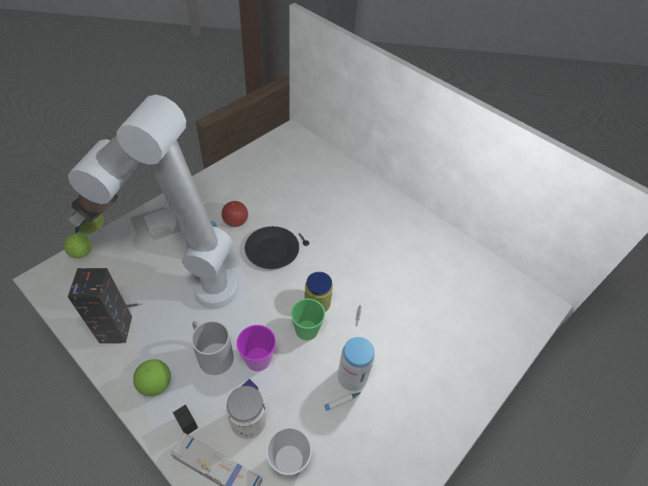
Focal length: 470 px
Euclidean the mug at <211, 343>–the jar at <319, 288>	28.8 centimetres
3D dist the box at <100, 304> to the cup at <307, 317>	47.1 centimetres
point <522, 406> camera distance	189.4 centimetres
